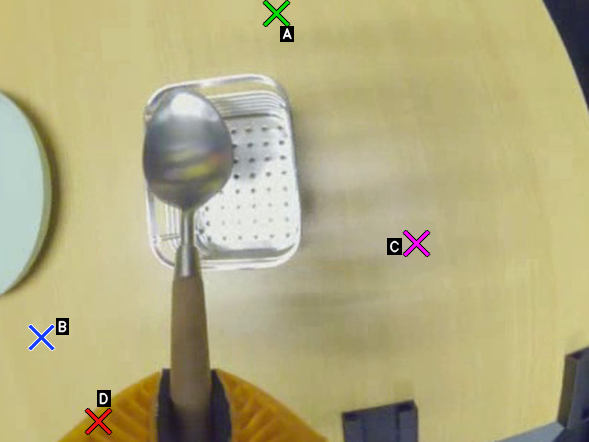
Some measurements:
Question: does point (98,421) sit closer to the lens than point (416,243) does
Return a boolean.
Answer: True

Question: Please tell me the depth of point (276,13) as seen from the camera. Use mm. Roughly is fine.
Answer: 302

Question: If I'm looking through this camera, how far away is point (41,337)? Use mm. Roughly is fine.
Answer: 309

